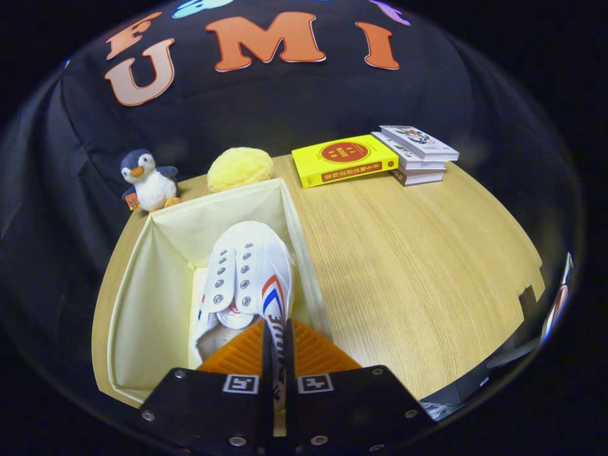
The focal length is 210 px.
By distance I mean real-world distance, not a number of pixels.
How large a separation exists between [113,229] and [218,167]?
0.809m

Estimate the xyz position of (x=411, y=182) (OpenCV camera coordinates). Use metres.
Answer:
(0.287, -0.137, 0.484)

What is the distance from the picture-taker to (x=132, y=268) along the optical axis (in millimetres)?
176

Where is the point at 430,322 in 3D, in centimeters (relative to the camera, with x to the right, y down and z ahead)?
(19.4, 15.4, 23.4)

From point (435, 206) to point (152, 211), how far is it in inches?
29.68

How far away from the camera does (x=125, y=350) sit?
11.1 cm

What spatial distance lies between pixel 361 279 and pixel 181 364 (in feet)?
1.022

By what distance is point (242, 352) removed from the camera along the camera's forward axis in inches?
3.60

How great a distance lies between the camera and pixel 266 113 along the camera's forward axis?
1.992 ft

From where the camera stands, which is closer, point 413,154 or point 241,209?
point 241,209

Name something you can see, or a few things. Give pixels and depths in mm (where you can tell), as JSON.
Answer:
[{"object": "yellow round plush", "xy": [240, 168], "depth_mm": 421}, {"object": "white canvas shoe", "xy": [246, 273]}, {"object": "cream fabric storage box", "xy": [145, 297], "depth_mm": 183}, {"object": "yellow book", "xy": [343, 160], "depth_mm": 493}, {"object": "penguin plush", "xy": [148, 180], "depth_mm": 436}]

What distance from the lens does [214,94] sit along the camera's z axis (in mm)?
509

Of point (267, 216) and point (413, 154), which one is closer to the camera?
point (267, 216)

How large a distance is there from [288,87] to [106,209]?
3.254 ft

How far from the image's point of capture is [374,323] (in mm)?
251

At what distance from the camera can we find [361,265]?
33.2cm

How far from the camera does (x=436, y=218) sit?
1.312 feet

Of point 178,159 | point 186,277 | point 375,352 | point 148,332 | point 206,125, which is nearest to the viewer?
point 148,332
